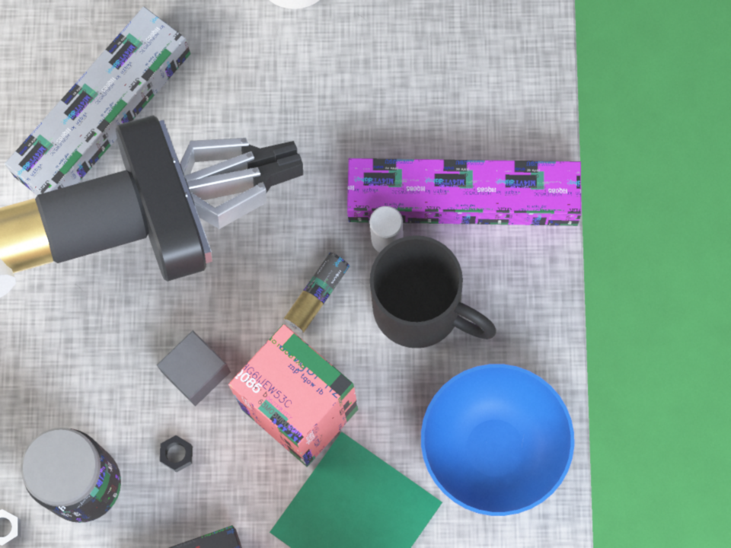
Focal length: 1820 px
Operator: What's the depth of pixel (684, 157) in this frame?
[A] 6.41 metres [B] 2.53 metres [C] 1.59 metres [D] 4.03 metres
Robot: [B]
Operator: What depth does the camera see the block at (193, 367) at?
[A] 2.19 metres [B] 1.51 metres
Robot: [B]
Operator: is the bowl at (497, 440) closer than 0.63 metres to the camera
[A] Yes [B] No
Robot: [B]
Operator: What's the as-the-crow-flies distance from the block at (193, 367) to the battery at (317, 292)?
[A] 0.18 metres [B] 0.12 metres [C] 0.42 metres [D] 0.28 metres
Robot: [B]
